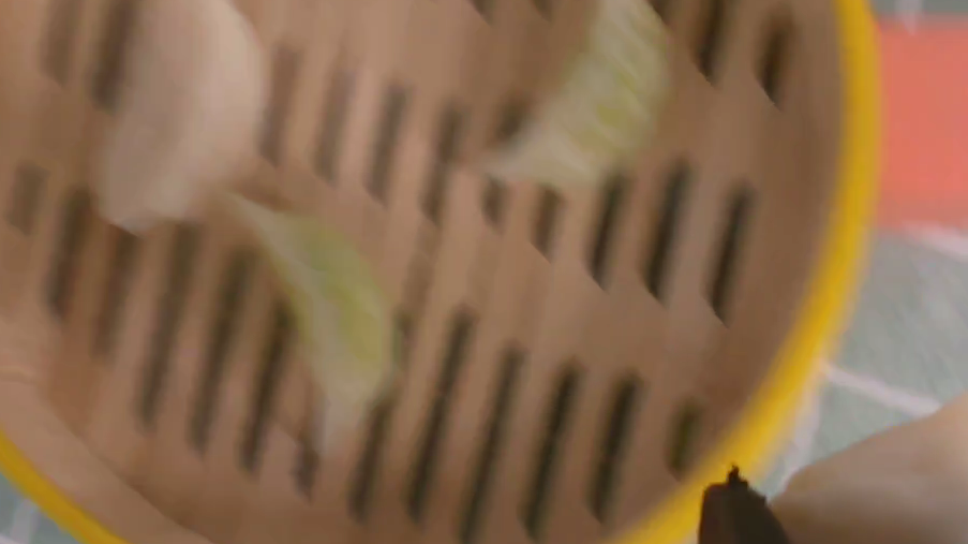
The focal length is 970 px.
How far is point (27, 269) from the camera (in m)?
0.250
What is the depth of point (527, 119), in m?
0.238
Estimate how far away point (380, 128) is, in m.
0.243
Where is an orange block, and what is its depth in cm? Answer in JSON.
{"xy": [955, 155], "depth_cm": 21.9}
